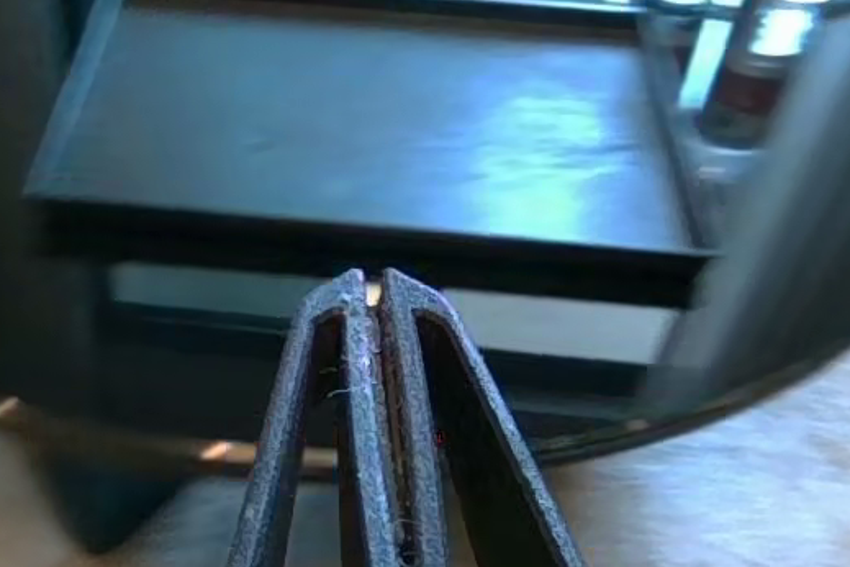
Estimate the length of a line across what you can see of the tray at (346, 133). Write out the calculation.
Physical span ≈ 36.1 cm
Edge pixels: (54, 110), (679, 160)
Span in the image = √((679 - 54)² + (160 - 110)²) = 627 px
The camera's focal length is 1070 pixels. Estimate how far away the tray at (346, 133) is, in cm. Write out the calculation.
Depth = focal length × physical span / span in the image = 1070 × 36.1 / 627 = 61.6 cm
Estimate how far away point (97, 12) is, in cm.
68.7
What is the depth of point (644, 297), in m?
0.546
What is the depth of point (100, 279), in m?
0.536
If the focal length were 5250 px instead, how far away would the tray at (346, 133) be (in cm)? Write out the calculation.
Depth = focal length × physical span / span in the image = 5250 × 36.1 / 627 = 302.3 cm
